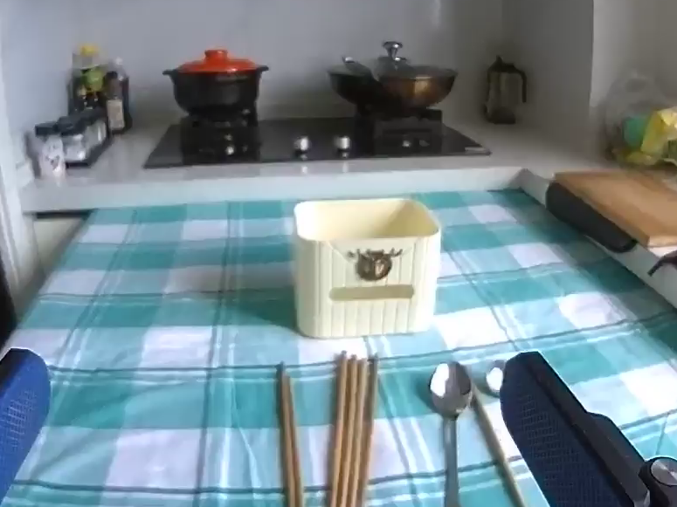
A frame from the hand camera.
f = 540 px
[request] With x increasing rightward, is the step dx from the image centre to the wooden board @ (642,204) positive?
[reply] Yes.
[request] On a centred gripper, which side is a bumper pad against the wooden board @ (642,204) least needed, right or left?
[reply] Left.
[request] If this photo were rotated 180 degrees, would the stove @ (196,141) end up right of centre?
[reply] Yes.
